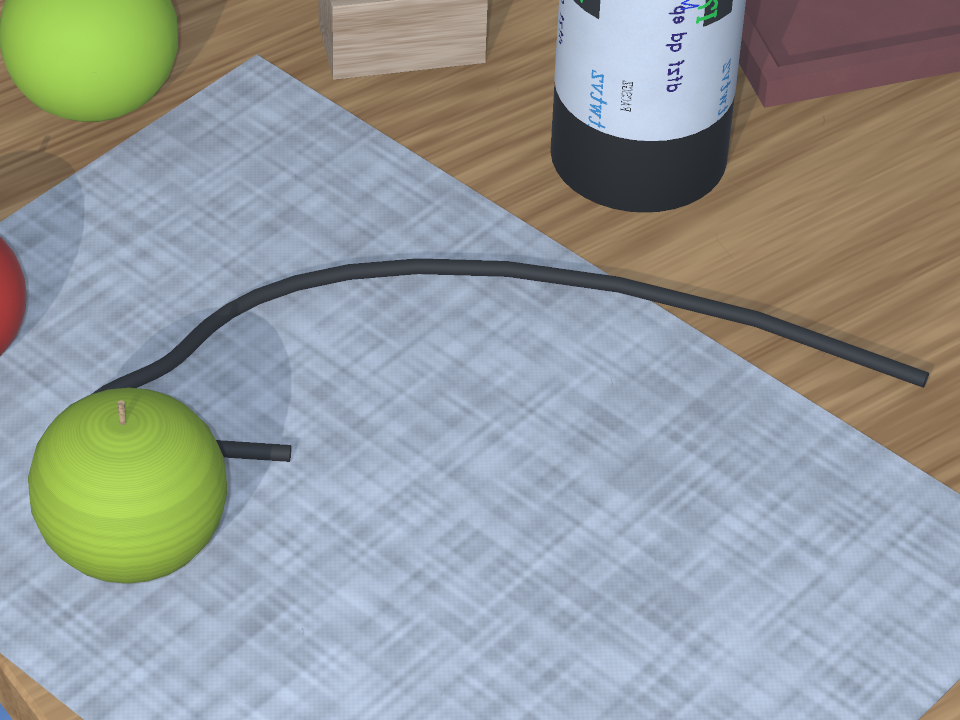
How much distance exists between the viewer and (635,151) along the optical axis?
1239 mm

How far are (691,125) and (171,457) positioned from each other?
28.6cm

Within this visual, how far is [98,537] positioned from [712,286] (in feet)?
0.976

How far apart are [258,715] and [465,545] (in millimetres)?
110

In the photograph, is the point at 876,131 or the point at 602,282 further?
the point at 876,131

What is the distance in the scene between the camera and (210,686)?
1080mm

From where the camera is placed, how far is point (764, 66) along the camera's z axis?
130.9cm

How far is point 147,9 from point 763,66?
0.268 m

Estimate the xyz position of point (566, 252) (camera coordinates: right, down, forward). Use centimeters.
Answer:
(3.6, -4.4, 124.4)

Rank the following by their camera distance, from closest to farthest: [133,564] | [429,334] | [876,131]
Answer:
[133,564], [429,334], [876,131]

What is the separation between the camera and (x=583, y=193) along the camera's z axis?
4.160ft

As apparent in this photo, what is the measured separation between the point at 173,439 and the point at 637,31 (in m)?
0.262

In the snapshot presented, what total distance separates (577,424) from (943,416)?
14.5 centimetres

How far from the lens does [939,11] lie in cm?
135.9

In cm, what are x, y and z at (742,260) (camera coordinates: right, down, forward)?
(10.9, -4.1, 124.5)

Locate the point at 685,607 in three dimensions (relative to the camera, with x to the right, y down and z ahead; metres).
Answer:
(0.076, 0.092, 1.112)

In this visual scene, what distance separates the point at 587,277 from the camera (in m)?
1.225

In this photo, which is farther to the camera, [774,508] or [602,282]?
[602,282]

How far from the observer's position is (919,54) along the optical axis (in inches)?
51.93

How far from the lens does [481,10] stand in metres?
1.307

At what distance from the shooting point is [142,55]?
1256mm

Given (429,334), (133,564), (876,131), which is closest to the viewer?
(133,564)

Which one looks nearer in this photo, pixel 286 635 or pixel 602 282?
pixel 286 635
